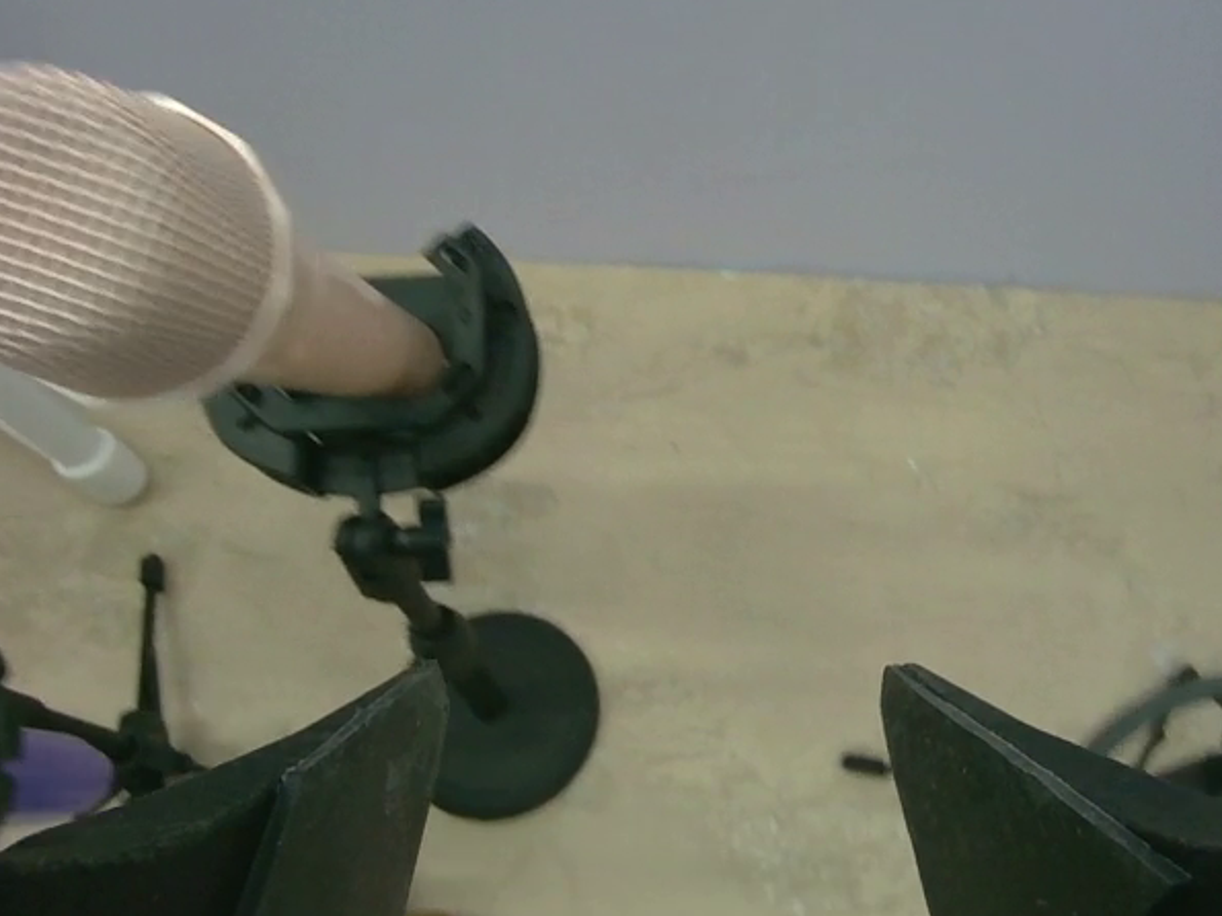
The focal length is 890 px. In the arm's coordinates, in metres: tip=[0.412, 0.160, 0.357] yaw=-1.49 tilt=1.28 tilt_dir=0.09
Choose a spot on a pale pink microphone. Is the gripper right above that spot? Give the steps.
Pale pink microphone: pixel (77, 224)
Where the gripper would land: (694, 892)
Gap right in the picture ≈ -0.075 m
Gap up in the picture ≈ 0.042 m
Picture right, in the arm's axes = (cos(yaw), sin(yaw)) = (cos(-1.49), sin(-1.49)) = (0.081, -0.997)
Picture up, in the arm's axes = (-sin(yaw), cos(yaw)) = (0.997, 0.081)
Move = gap right · picture right + gap up · picture up = -0.075 · (0.081, -0.997) + 0.042 · (0.997, 0.081) = (0.036, 0.078) m
Goal = tip + move = (0.412, 0.160) + (0.036, 0.078) = (0.448, 0.238) m
Distance to move = √(0.036² + 0.078²) = 0.086 m
Lined up (within 0.02 m)? 0.086 ≥ 0.02, so no
